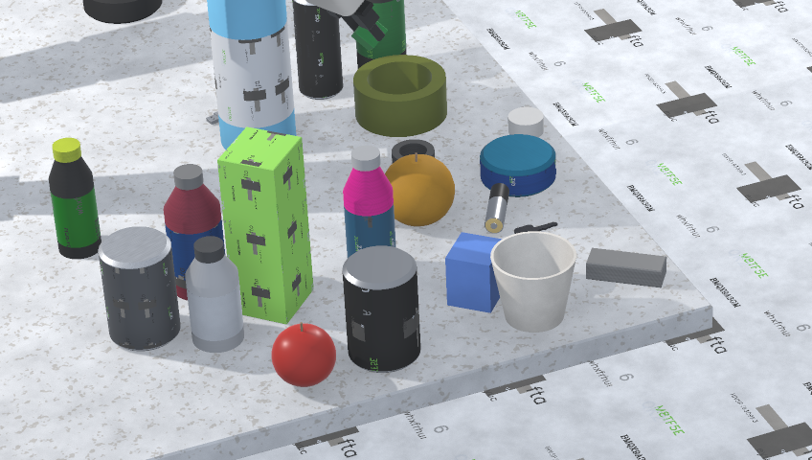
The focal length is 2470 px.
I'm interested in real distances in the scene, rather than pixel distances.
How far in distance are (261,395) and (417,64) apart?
0.593 metres

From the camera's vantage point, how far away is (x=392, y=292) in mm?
2428

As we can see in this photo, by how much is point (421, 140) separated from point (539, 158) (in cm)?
15.2

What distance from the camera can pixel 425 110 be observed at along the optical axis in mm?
2852

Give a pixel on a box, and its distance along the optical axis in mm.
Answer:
(267, 222), 2496 mm

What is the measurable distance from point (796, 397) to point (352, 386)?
1.140m

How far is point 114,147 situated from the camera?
287.1 centimetres

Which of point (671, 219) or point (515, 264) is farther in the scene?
point (671, 219)

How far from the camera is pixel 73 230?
2.658 metres

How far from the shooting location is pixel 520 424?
11.196 feet

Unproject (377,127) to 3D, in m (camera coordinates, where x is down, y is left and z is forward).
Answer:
(-0.118, 0.033, 2.863)

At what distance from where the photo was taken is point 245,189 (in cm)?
248.3

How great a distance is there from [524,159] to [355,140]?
22.4cm

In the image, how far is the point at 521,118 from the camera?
2.846 metres

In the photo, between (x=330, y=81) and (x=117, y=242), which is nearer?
(x=117, y=242)

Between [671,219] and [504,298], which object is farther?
[671,219]

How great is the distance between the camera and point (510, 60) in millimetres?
4252

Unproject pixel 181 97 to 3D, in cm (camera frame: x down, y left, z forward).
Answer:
(-15.9, 26.9, 296.0)

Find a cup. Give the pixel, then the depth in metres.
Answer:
(533, 279), 2.479 metres
